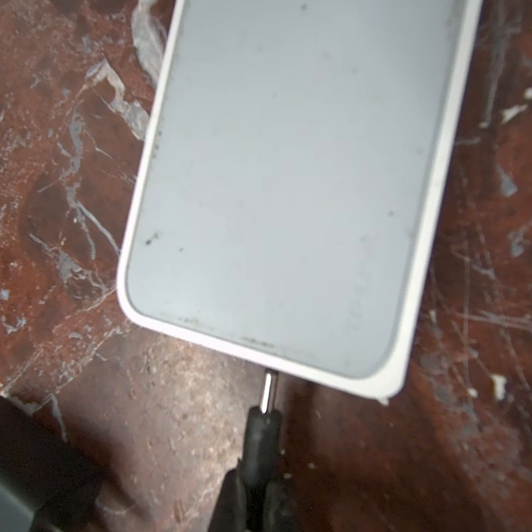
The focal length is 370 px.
The plug is the target; the vertical direction the flat white box at [293, 147] needs to travel in the image is down.
In the image, the sideways direction away from the flat white box at [293, 147] for the gripper is left.
